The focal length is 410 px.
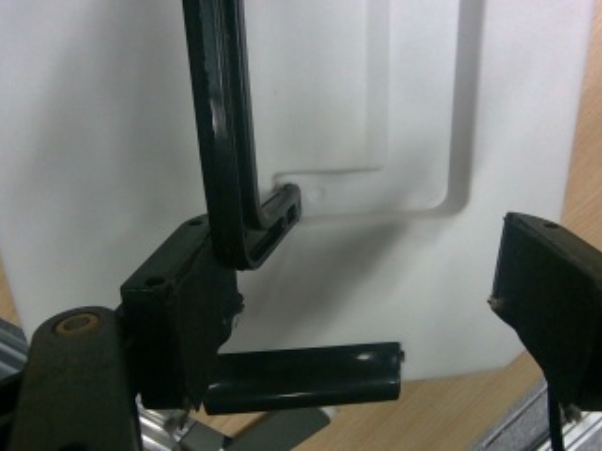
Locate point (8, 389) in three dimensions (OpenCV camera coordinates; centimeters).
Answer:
(-4.3, 2.5, 6.4)

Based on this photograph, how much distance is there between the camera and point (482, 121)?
4.59 inches

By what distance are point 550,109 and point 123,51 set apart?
4.77 inches

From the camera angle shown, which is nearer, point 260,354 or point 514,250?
point 514,250

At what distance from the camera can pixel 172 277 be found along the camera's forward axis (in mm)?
71

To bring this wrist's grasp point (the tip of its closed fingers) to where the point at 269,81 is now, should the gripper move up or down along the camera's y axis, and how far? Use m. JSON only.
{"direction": "up", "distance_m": 0.047}

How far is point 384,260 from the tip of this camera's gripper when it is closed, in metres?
0.019

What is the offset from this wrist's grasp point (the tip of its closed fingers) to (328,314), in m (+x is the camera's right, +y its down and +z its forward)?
(-0.008, 0.022, 0.022)

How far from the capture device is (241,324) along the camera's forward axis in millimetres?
135

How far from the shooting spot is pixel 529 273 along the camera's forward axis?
83 mm

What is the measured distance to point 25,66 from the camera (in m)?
0.112

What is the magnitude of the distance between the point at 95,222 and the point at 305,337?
0.074m

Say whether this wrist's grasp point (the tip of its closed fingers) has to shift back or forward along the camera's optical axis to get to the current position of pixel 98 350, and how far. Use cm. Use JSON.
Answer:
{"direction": "back", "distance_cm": 4.9}

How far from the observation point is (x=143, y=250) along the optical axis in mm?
127

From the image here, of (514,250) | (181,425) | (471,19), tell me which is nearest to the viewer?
(514,250)

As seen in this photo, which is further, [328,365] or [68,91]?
[328,365]

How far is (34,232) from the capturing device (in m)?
0.125

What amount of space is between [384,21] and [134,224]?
0.093m

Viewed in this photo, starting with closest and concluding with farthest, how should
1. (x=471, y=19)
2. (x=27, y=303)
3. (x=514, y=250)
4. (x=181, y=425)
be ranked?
(x=514, y=250), (x=471, y=19), (x=27, y=303), (x=181, y=425)

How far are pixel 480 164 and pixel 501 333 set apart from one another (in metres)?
0.061

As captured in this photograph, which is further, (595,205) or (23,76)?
(595,205)

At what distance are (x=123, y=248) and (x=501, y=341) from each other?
0.129 m

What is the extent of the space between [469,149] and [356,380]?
0.271ft

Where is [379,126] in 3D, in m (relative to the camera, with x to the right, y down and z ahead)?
(0.023, -0.029, 0.118)

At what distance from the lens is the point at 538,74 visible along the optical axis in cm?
11.2

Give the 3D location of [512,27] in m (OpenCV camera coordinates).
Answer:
(0.059, -0.055, 0.109)

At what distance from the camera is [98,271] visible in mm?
130
